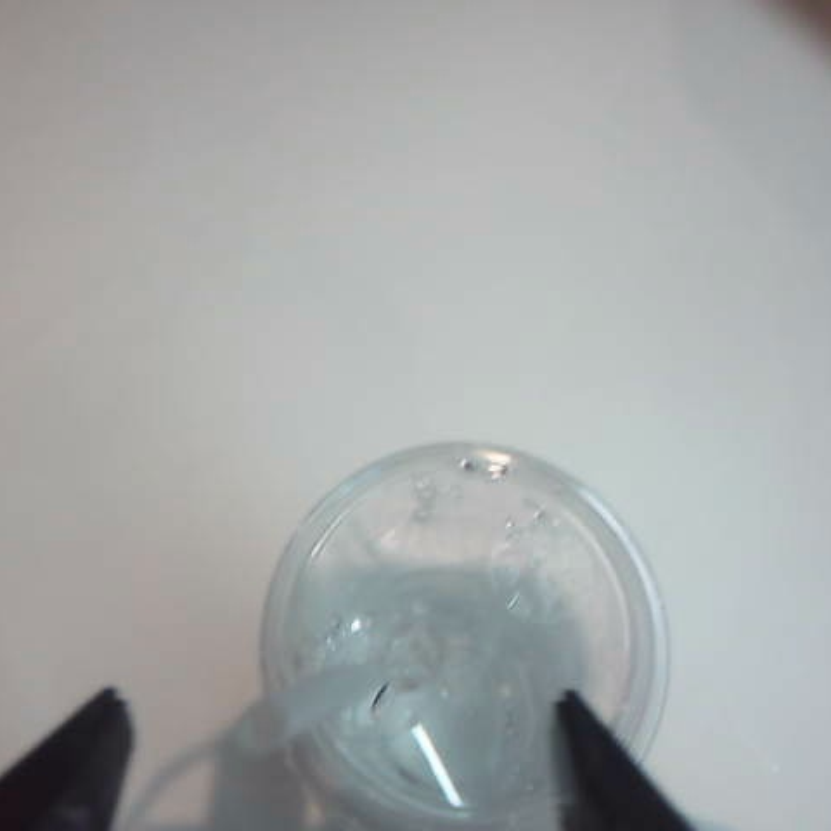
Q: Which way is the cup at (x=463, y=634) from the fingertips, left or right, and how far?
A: right 1.8 cm
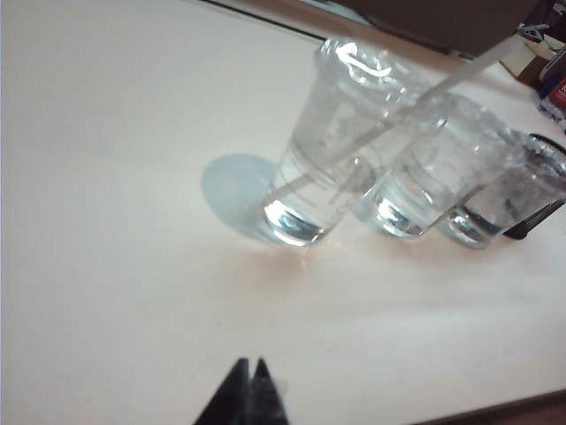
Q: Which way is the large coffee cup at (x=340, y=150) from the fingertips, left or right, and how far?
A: right 4.0 cm
